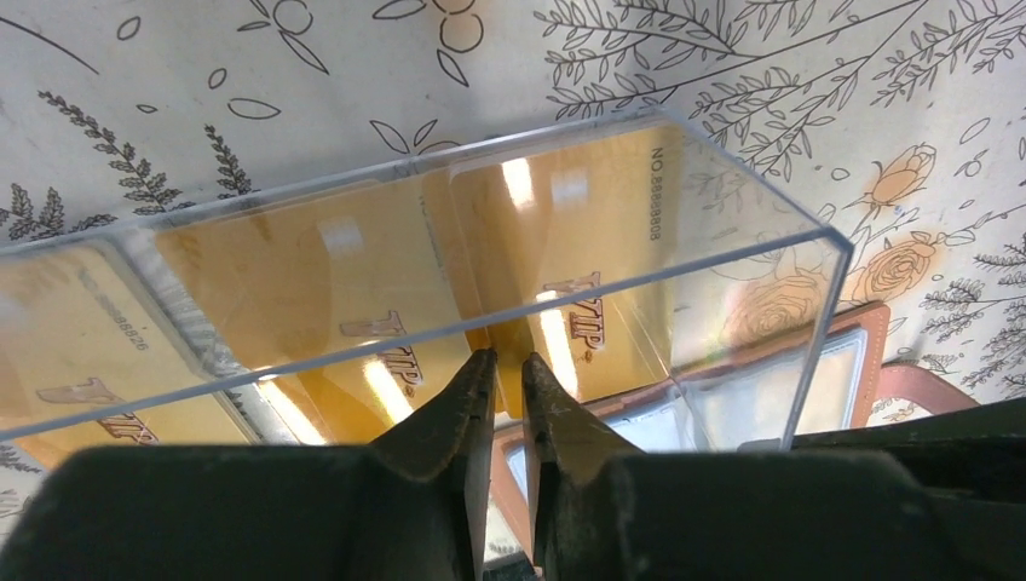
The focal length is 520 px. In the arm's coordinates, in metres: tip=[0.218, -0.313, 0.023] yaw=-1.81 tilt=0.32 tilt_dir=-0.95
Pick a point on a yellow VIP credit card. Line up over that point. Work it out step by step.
Yellow VIP credit card: pixel (94, 351)
Where the gripper would land: (505, 353)
Error right in the image ≈ -0.101 m
Error up in the image ≈ 0.018 m
Image right, in the arm's axes = (cos(yaw), sin(yaw)) = (cos(-1.81), sin(-1.81)) = (-0.237, -0.972)
Image up, in the arm's axes = (-sin(yaw), cos(yaw)) = (0.972, -0.237)
Move = error right * image right + error up * image up = -0.101 * (-0.237, -0.972) + 0.018 * (0.972, -0.237) = (0.041, 0.094) m
Target = tip + move = (0.218, -0.313) + (0.041, 0.094) = (0.259, -0.219) m
Distance to move = sqrt(0.041^2 + 0.094^2) = 0.103 m
Lined up to begin with (within 0.02 m)? 0.103 >= 0.02, so no
